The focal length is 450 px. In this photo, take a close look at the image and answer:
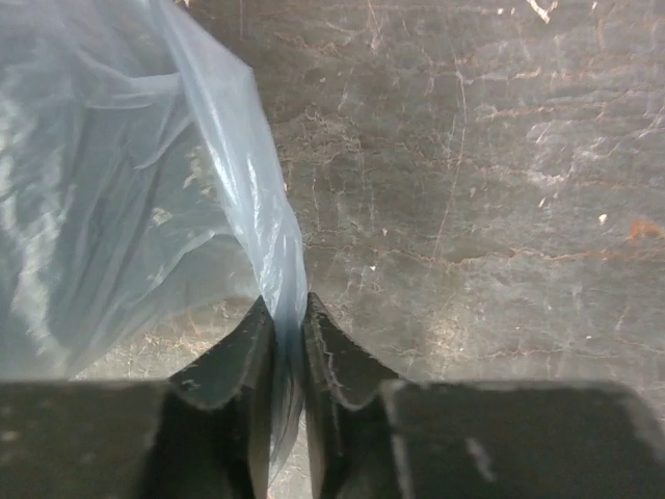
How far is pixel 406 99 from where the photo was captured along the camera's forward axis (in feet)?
0.95

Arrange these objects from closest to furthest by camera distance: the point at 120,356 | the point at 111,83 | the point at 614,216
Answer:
the point at 614,216 < the point at 111,83 < the point at 120,356

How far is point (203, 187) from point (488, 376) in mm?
216

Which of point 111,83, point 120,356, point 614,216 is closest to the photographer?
point 614,216

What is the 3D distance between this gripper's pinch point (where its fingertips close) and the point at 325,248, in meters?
0.15

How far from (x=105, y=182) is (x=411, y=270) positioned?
0.21 meters

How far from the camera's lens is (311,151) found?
0.983ft

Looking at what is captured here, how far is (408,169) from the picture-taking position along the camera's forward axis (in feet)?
0.95

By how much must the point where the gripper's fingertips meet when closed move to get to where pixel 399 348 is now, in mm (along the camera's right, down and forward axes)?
(57, 45, 138)

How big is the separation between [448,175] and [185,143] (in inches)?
6.75

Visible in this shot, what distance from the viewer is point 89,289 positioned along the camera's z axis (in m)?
0.30

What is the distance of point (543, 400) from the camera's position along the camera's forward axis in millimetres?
34

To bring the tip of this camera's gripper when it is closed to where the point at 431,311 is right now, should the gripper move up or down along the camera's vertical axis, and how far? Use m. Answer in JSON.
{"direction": "down", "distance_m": 0.021}

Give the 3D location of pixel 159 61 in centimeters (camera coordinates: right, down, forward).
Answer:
(-11.5, -12.5, 29.0)

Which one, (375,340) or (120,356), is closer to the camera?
(375,340)

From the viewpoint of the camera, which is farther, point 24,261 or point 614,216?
point 24,261

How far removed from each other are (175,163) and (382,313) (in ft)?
0.56

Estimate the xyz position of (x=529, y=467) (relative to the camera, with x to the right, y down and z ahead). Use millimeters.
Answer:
(13, 15, 31)

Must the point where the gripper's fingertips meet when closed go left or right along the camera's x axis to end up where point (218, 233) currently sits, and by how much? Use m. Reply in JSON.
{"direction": "left", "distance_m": 0.062}

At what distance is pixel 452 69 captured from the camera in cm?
28.6

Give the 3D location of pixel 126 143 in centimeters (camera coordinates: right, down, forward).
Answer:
(-14.1, -7.2, 29.4)

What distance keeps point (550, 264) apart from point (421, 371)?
99 millimetres

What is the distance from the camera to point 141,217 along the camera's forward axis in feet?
0.98

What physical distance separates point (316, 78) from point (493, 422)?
29.7 centimetres

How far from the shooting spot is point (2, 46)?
0.29m

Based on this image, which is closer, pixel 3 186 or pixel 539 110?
pixel 539 110

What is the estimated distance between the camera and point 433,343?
0.932 ft
